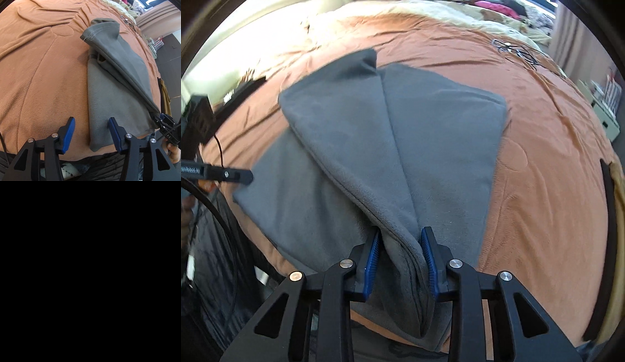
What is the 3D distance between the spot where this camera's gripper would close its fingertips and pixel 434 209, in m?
0.043

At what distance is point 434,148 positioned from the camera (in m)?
0.187

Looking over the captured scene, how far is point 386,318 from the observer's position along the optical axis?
0.119m

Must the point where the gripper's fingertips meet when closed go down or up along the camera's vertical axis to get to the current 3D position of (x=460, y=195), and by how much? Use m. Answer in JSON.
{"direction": "up", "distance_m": 0.032}

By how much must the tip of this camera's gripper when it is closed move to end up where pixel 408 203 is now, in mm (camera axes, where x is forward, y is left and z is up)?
(18, -3, 27)

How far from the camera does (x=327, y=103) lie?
194 mm

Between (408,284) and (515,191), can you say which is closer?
(408,284)

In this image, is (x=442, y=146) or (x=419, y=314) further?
(x=442, y=146)

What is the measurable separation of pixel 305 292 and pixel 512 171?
245 mm

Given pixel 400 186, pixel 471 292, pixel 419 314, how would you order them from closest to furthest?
pixel 471 292 → pixel 419 314 → pixel 400 186

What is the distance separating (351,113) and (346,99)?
0.099ft

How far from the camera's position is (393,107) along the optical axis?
0.217 metres

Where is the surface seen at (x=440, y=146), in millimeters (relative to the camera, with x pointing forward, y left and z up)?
(189, -41, 48)

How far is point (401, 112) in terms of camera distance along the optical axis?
0.697 ft

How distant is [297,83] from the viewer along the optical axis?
20.2 cm

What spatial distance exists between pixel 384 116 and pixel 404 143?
40 millimetres

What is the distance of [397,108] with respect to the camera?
0.707 ft

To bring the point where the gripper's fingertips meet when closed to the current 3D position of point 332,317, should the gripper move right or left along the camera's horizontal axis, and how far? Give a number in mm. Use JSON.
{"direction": "left", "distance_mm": 26}

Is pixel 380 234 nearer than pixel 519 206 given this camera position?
Yes

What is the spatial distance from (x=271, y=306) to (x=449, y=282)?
0.080 m

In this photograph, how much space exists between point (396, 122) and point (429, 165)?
7.1cm

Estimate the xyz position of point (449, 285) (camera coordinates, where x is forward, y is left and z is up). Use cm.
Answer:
(7.2, -2.1, -4.2)

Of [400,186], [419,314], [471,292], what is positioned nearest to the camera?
[471,292]

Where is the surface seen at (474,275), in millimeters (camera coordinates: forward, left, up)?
(72, -33, -39)

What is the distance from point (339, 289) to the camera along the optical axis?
0.064m

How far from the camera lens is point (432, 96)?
231 millimetres

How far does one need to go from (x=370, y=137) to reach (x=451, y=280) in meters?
0.149
